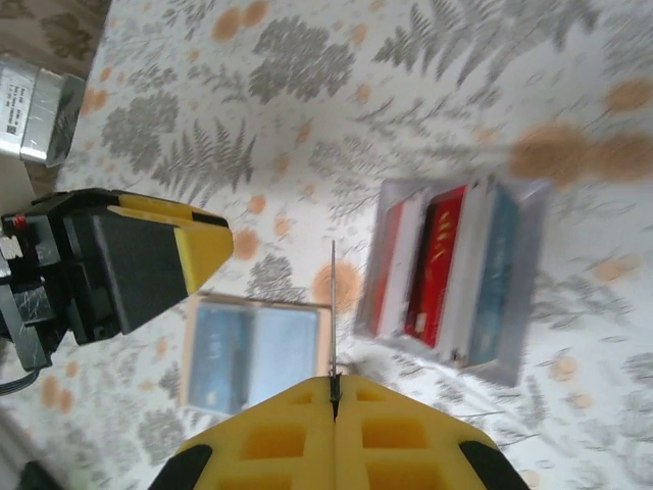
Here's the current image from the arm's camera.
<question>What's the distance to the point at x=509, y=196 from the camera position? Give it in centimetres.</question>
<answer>21.1</answer>
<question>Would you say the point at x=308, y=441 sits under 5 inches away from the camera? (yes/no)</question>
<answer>yes</answer>
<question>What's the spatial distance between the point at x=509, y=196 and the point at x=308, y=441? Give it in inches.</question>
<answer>7.3</answer>
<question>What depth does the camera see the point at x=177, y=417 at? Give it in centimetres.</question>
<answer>38.2</answer>
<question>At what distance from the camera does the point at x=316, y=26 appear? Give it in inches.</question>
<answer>14.6</answer>
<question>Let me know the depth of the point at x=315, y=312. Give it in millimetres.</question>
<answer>316</answer>
